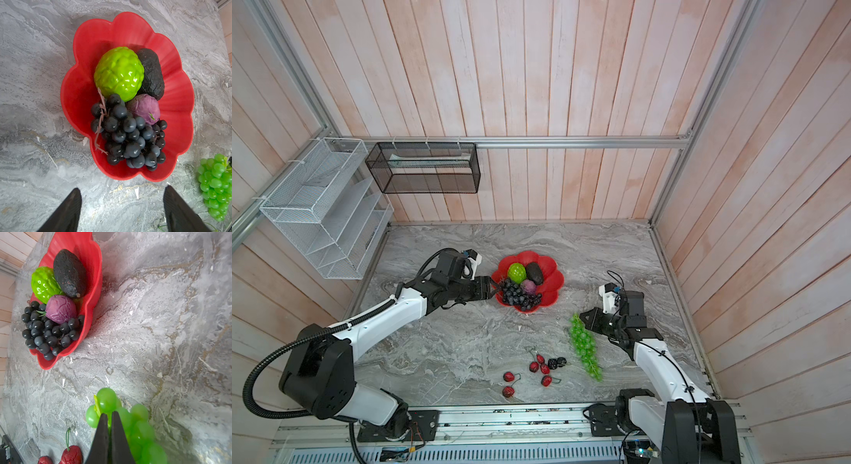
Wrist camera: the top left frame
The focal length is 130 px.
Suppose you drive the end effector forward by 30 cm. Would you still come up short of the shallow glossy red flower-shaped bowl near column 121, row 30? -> No.
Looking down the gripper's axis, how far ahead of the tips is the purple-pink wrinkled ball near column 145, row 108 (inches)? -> Along the gripper's pointing direction, the purple-pink wrinkled ball near column 145, row 108 lies ahead of the fingertips by 4.9 in.
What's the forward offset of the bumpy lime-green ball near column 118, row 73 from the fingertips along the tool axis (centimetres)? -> Along the tool axis, the bumpy lime-green ball near column 118, row 73 sits beyond the tool tip by 11.2 cm.
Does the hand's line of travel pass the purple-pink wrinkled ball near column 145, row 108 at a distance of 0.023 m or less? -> No.
